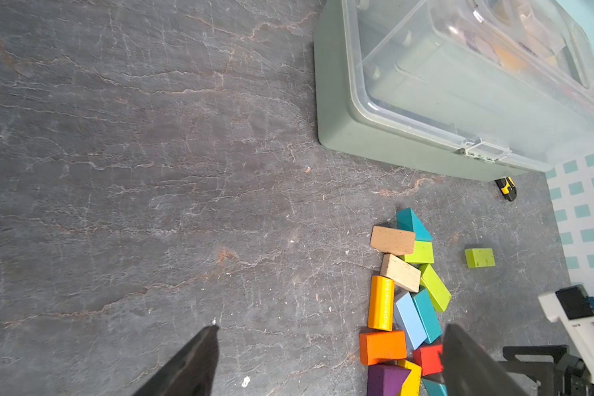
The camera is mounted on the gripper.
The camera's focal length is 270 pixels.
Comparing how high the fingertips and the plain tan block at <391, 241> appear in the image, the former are lower.
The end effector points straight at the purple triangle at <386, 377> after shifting 6.3 centimetres right and 21.5 centimetres down.
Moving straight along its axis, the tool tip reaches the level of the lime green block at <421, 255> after 24.9 centimetres.
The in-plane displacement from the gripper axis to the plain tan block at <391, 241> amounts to 8.5 centimetres right and 13.1 centimetres down.
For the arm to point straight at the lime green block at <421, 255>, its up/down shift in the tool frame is 16.6 centimetres down.
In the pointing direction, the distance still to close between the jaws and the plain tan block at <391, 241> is 23.5 centimetres.
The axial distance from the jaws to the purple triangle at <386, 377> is 11.5 centimetres.
